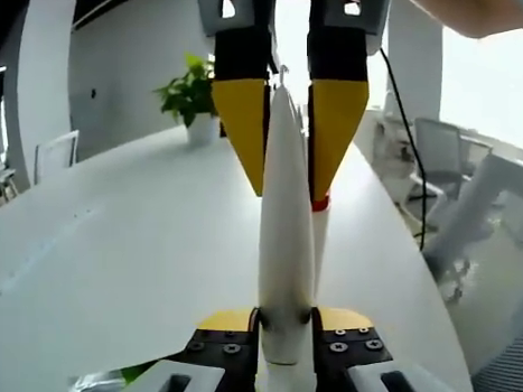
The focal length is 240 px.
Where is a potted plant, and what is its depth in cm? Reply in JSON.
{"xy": [192, 99], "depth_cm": 78.3}
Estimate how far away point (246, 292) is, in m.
0.227
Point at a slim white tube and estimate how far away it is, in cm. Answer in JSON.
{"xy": [285, 233], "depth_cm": 8.4}
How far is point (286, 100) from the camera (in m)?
0.069
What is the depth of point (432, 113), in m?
1.815
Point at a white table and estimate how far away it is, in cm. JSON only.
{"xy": [119, 257], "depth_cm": 26.2}
